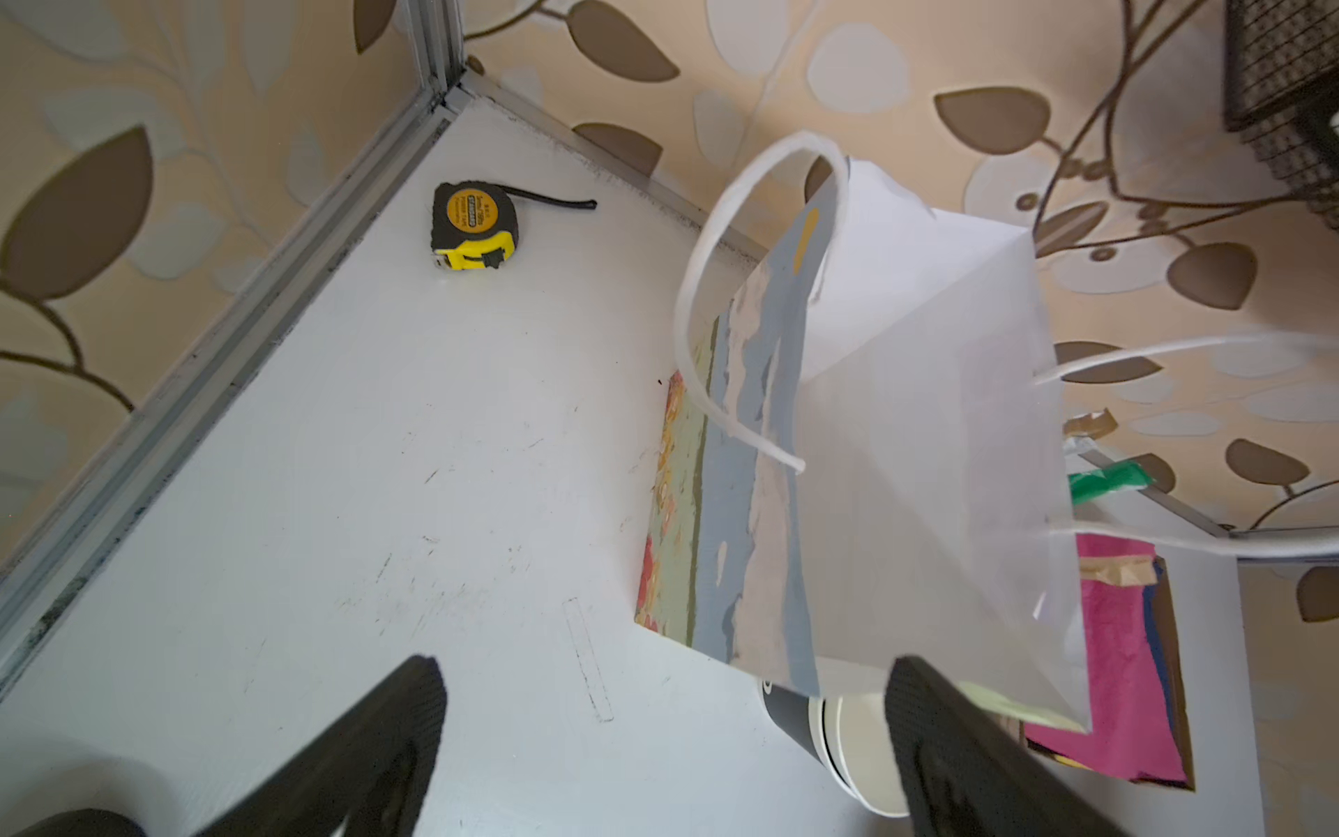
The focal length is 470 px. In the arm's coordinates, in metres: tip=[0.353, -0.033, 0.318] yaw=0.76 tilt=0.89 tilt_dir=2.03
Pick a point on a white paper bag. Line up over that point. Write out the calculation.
White paper bag: pixel (905, 434)
Spot straight below the gripper: (535, 627)
Offset right in the picture: about 0.195 m
Offset up in the picture: about 0.107 m
Picture right, in the arm's axes = (cos(yaw), sin(yaw)) = (cos(0.76), sin(0.76)) = (0.725, 0.689)
Picture up, in the arm's axes = (-sin(yaw), cos(yaw)) = (-0.689, 0.725)
Move = offset right * picture right + offset up * picture up = 0.195 * (0.725, 0.689) + 0.107 * (-0.689, 0.725) = (0.068, 0.212) m
Goal = tip + move = (0.353, -0.033) + (0.068, 0.212) = (0.421, 0.179) m
Distance to move = sqrt(0.068^2 + 0.212^2) = 0.223 m
Lined up before moving (within 0.02 m)? 0.223 >= 0.02, so no
